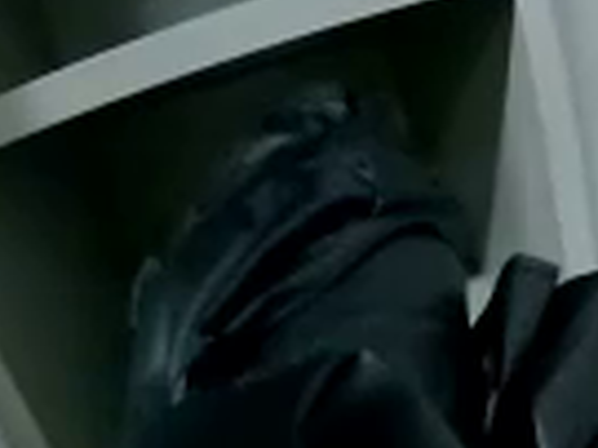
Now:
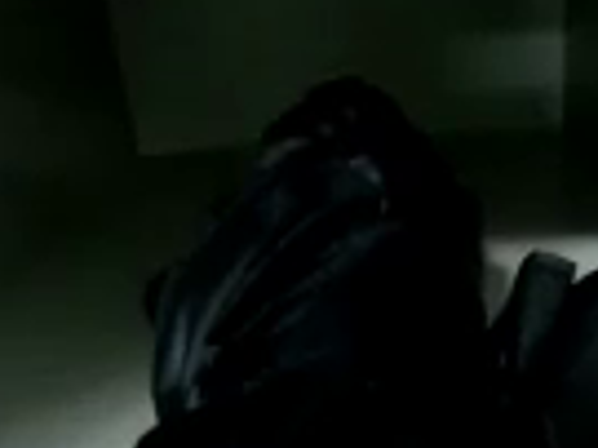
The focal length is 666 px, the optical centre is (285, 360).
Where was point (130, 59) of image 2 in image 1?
[143, 247]
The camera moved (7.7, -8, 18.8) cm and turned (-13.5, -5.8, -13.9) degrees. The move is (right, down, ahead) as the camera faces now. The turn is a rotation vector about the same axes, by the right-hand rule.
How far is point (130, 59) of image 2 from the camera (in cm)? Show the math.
In image 1: (143, 247)
Lens distortion: too large to triangulate
Depth by eye ~ 42.8 cm
